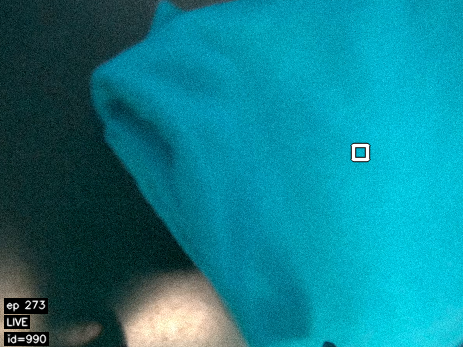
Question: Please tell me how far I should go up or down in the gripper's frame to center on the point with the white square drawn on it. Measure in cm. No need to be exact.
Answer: 6 cm up in the tool frame.

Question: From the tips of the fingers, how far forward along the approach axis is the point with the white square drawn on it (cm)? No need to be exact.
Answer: Around 3 cm forward.

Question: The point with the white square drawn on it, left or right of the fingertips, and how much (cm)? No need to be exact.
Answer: It comes to 5 cm to the right.

